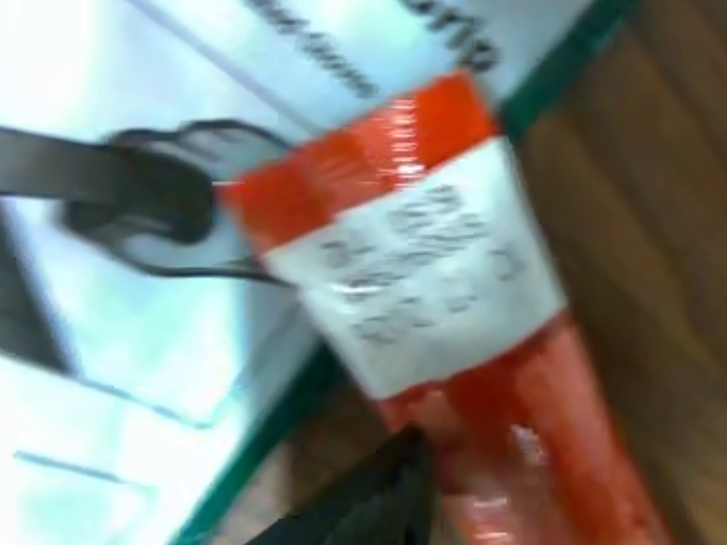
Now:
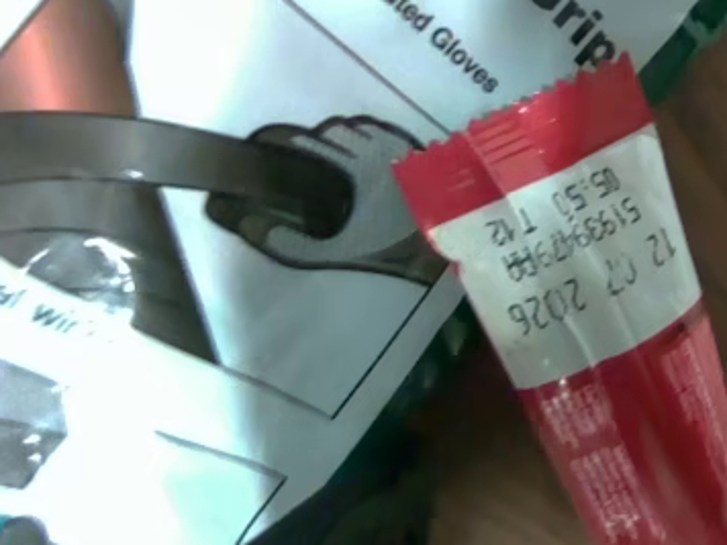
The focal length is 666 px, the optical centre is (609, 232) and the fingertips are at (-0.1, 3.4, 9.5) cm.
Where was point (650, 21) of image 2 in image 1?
[537, 27]
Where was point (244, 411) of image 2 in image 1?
[108, 424]
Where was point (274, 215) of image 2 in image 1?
[134, 222]
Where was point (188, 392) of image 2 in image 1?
[46, 408]
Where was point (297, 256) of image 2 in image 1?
[163, 263]
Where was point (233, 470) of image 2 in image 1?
[103, 487]
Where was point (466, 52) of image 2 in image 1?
[339, 57]
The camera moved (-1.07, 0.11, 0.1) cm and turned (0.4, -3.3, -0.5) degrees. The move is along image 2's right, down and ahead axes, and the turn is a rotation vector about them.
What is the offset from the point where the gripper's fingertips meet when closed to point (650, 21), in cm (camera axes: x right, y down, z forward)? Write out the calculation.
Match in image 1: (537, 27)
Lens distortion: small
With the camera's turn undone = (537, 27) rotated by (-0.4, 3.3, 0.5) degrees = (577, 33)
Shift in x = 577 − 650 = -73 px
Pixels from centre = 577 − 609 = -32 px
Depth = (focal length × move right − pixels from centre × move ahead) / shift = (666 × (-1.07) − (-32) × 0.1) / (-73) = (-712.62 − (-3.2)) / (-73) = -709.42 / (-73) = 9.7 cm
Right of the camera = (x − centre x) × depth / focal length = (650 − 609) × 9.7 / 666 = 0.6 cm
Down from the camera = (y − centre y) × depth / focal length = (21 − 232) × 9.7 / 666 = -3.1 cm
From the fingertips = (right, down, depth) − fingertips = (0.6, -3.1, 9.7) − (-0.1, 3.4, 9.5) = (0.7, -6.5, 0.2) cm
If I closed now, would that point be between the fingertips? no
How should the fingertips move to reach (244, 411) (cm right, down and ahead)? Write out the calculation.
Match in image 1: (108, 424)
Lens distortion: small
With the camera's turn undone = (108, 424) rotated by (-0.4, 3.3, 0.5) degrees = (163, 417)
Shift in x = 163 − 244 = -81 px
Pixels from centre = 163 − 609 = -446 px
Depth = (focal length × move right − pixels from centre × move ahead) / shift = (666 × (-1.07) − (-446) × 0.1) / (-81) = (-712.62 − (-44.6)) / (-81) = -668.02 / (-81) = 8.2 cm
Right of the camera = (x − centre x) × depth / focal length = (244 − 609) × 8.2 / 666 = -4.5 cm
Down from the camera = (y − centre y) × depth / focal length = (411 − 232) × 8.2 / 666 = 2.2 cm
From the fingertips = (right, down, depth) − fingertips = (-4.5, 2.2, 8.2) − (-0.1, 3.4, 9.5) = (-4.4, -1.2, -1.3) cm
If I closed now, would that point be between the fingertips? maybe
